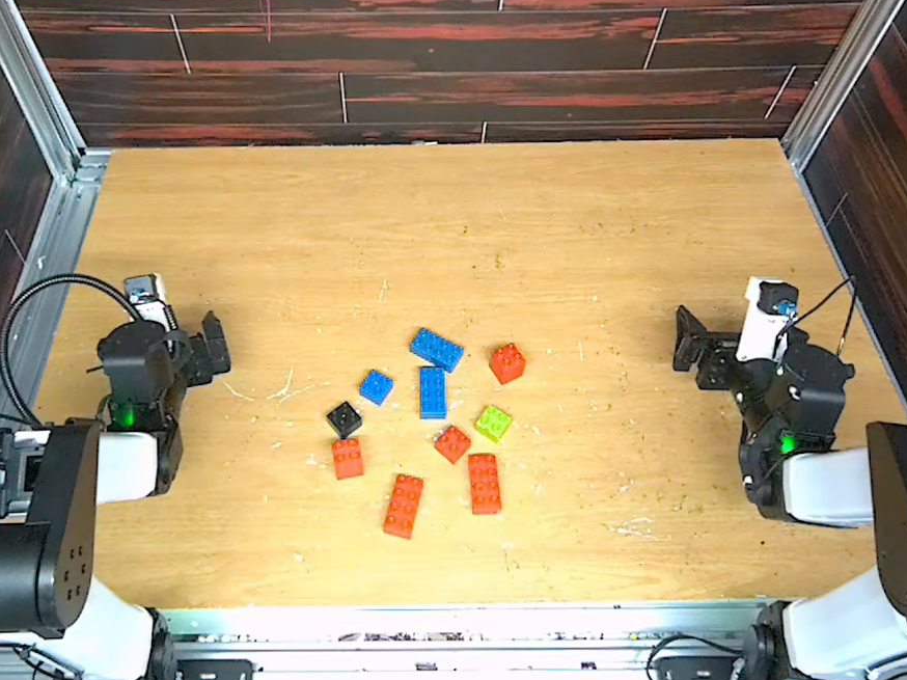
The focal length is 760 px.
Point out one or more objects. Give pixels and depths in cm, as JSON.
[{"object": "green square brick", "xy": [492, 422], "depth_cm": 92.6}, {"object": "red long brick", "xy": [399, 519], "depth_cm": 85.3}, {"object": "black square brick", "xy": [344, 417], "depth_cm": 92.4}]
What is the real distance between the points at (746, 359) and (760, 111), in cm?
54.3
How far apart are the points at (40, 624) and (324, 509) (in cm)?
45.1
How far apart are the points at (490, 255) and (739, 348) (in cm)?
37.9
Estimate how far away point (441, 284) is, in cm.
108.5
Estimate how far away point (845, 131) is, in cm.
115.7
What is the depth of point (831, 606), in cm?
60.0
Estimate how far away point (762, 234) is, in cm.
114.1
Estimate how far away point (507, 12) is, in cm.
103.7
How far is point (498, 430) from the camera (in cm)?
92.2
